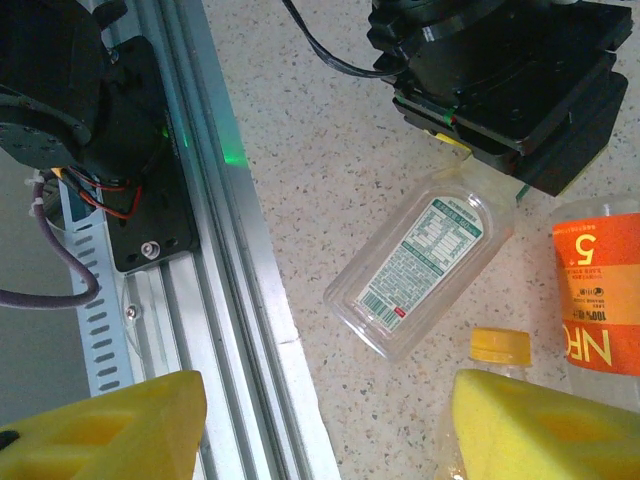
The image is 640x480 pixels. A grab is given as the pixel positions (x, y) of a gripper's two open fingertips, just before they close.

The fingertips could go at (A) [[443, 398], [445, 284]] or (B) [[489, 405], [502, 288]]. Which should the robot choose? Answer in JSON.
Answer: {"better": "B", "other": "slips"}

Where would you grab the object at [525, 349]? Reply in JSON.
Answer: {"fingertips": [[488, 382], [498, 307]]}

